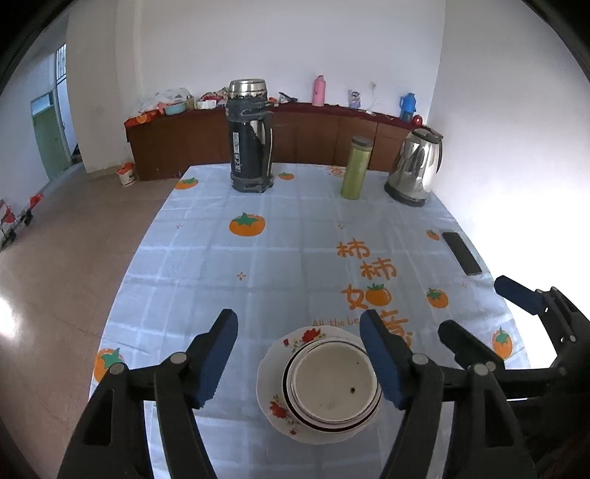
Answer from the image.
Question: Locate any table with one point. It may not be in the frame, in which case answer can't see it.
Answer: (287,258)

Question: Is point (264,151) nearer the camera than point (357,392), or is it the reverse?
Answer: point (357,392)

Question: Which object has the greater depth, point (335,101) or the thermos at pixel (250,136)? It may not be in the frame, in which case answer can't see it.
Answer: point (335,101)

Question: Point to a white bowl, then give the depth in mm. It may not be in the frame, in which case answer can't see it.
Answer: (332,384), 271 mm

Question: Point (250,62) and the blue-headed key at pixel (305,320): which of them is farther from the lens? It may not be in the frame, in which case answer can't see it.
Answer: can't see it

Question: Find a floral-rimmed plate and give the pixel. It may not be in the frame, in which case answer can't see it.
Answer: (270,395)

